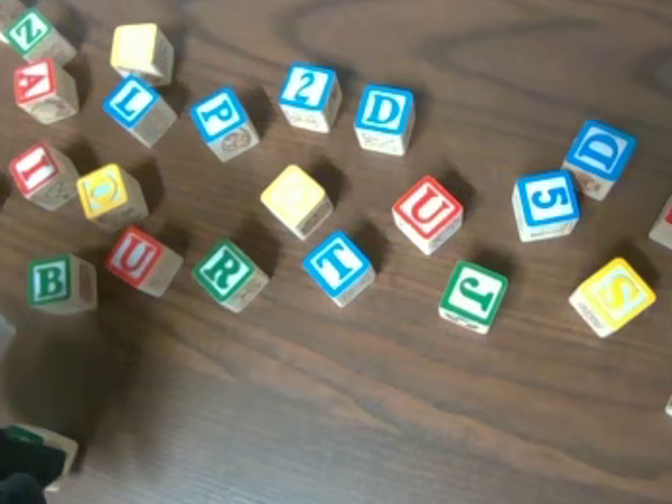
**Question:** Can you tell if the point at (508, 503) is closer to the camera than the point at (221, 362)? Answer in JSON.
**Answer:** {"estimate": true}

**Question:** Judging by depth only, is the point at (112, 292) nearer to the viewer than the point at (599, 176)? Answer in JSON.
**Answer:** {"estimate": false}

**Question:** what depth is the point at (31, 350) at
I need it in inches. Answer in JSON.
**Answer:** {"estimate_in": 16.4}

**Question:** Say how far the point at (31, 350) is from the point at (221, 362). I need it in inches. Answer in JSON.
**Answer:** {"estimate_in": 5.2}

